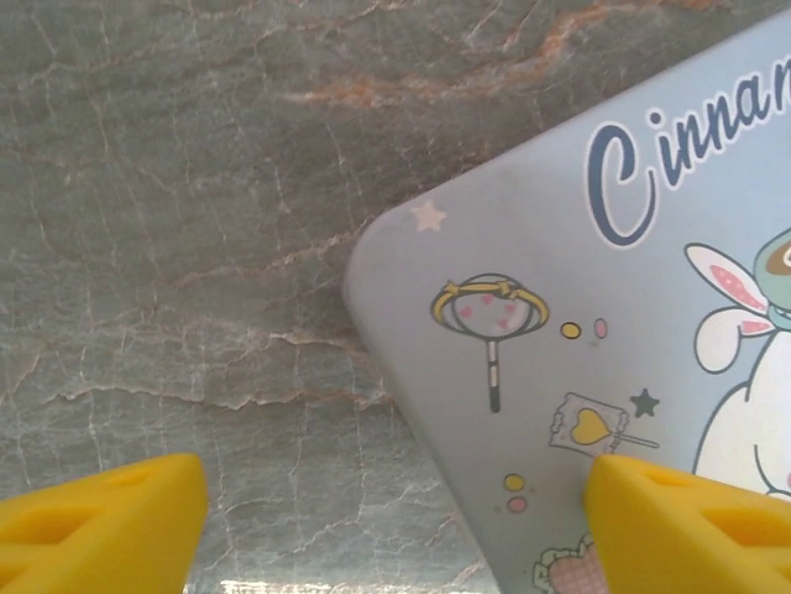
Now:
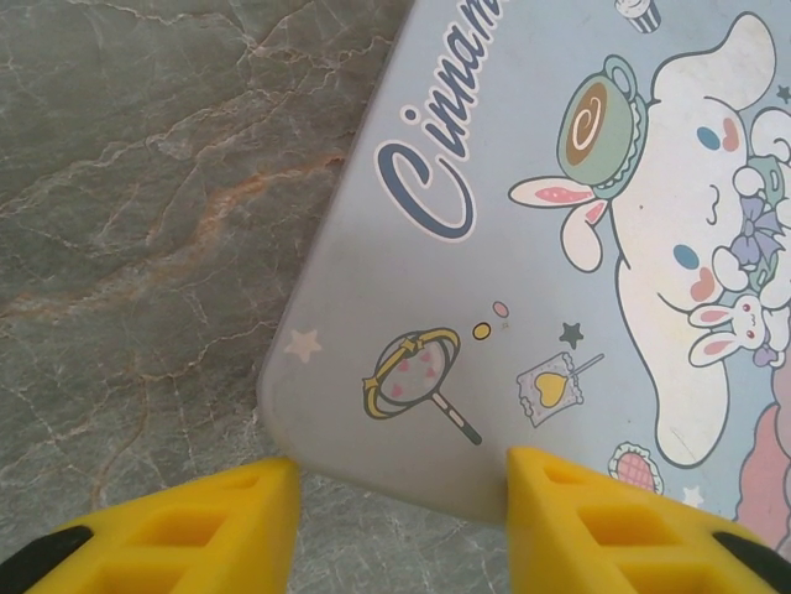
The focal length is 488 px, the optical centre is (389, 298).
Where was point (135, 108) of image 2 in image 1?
out of view
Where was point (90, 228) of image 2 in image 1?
[464, 28]
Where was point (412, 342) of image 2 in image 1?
moved
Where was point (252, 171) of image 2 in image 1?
[594, 0]
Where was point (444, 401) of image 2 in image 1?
moved
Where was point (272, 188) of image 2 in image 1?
[609, 19]
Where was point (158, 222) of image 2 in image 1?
[515, 32]
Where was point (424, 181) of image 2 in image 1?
moved
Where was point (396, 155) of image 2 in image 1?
moved
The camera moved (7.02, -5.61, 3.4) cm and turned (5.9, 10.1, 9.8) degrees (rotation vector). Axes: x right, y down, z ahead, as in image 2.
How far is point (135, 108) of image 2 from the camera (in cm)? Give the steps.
In image 1: out of view, so can't triangulate
Depth by eye: about 15.4 cm
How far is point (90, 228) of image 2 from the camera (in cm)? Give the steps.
In image 1: (464, 28)
Lens distortion: small
Without the rotation = (464, 28) rotated by (-5.9, -10.1, -9.8) degrees = (336, 90)
Disparity in x = 336 - 90 = 246 px
Pixels from centre = 336 - 389 = -53 px
Depth = (focal length * move right - pixels from centre * move ahead) / disparity = (488 * 7.02 - (-53) * 3.4) / 246 = (3425.76 - (-180.2)) / 246 = 3605.96 / 246 = 14.7 cm
